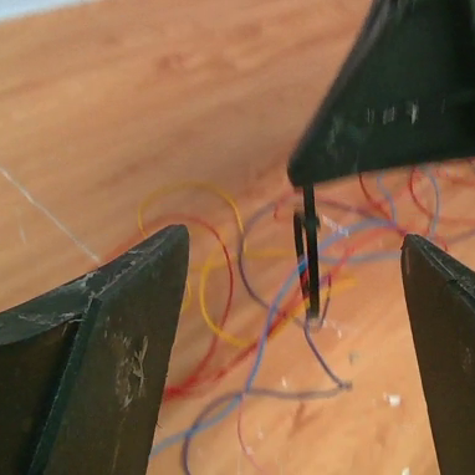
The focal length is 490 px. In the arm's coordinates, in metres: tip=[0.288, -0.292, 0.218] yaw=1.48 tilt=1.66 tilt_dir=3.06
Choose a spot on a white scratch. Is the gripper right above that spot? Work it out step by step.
White scratch: at (9, 177)
Where the gripper would land: (244, 444)
Error right in the image ≈ -0.207 m
Error up in the image ≈ 0.177 m
Image right, in the arm's axes = (cos(yaw), sin(yaw)) = (cos(1.48), sin(1.48)) = (0.091, 0.996)
Image up, in the arm's axes = (-sin(yaw), cos(yaw)) = (-0.996, 0.091)
Move = error right · image right + error up · image up = -0.207 · (0.091, 0.996) + 0.177 · (-0.996, 0.091) = (-0.195, -0.190) m
New position = tip + move = (0.288, -0.292) + (-0.195, -0.190) = (0.093, -0.482) m
Length of the move = √((-0.195)² + (-0.190)²) = 0.272 m
Lined up (within 0.02 m)? 0.272 ≥ 0.02, so no
